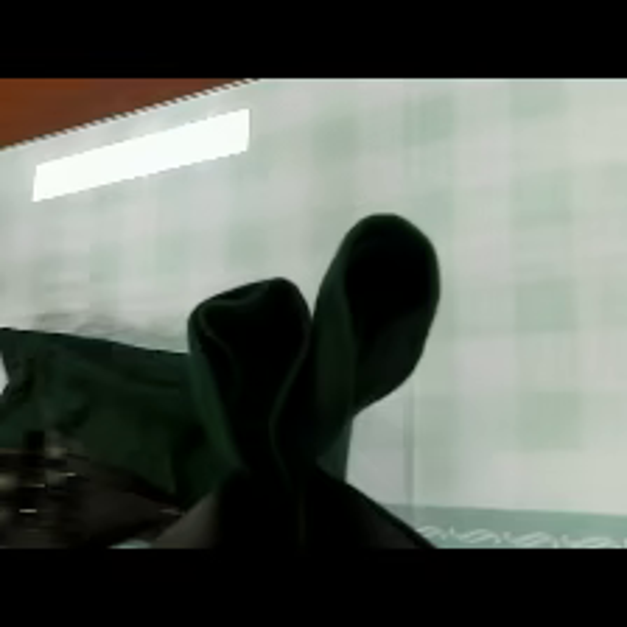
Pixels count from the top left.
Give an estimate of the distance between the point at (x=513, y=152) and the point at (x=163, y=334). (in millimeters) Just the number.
312
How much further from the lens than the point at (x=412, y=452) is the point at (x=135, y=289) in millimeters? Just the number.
128
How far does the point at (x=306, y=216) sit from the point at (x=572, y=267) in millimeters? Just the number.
203
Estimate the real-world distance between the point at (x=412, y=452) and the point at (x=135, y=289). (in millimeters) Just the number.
285
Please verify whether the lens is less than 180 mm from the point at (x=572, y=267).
No
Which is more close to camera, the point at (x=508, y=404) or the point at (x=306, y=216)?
point at (x=508, y=404)
